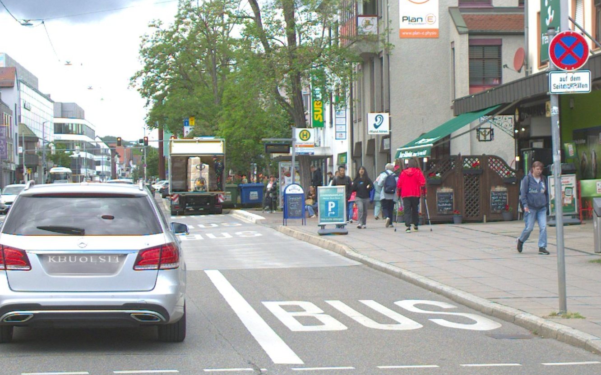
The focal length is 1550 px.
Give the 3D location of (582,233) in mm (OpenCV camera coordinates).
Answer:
(5826, 939, 32083)

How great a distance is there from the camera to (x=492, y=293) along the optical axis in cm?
1891

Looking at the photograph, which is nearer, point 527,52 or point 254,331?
point 254,331

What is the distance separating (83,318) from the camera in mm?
12717

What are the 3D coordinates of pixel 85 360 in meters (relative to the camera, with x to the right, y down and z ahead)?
(-1.77, 1.42, 12.66)

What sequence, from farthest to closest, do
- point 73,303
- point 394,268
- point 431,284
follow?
point 394,268, point 431,284, point 73,303

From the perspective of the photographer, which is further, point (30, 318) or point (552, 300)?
point (552, 300)

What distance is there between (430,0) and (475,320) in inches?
1698

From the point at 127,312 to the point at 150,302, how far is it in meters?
0.21

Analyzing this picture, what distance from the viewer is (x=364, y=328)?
15.7 m

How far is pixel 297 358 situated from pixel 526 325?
4.06 metres

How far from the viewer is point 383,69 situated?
65533 mm

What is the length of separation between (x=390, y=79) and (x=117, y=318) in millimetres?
50557

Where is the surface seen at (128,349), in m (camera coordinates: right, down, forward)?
(-1.49, 1.40, 13.32)

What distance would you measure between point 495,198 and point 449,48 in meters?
17.2

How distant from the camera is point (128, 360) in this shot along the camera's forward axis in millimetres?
12719

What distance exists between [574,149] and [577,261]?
1702 centimetres

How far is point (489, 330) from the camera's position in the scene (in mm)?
15671

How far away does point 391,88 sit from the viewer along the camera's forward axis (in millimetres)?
62821

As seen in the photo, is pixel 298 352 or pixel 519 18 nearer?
pixel 298 352

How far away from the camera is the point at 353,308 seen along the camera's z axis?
18.4 metres

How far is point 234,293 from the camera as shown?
20.6 meters

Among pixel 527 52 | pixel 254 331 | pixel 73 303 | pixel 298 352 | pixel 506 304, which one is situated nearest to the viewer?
pixel 73 303
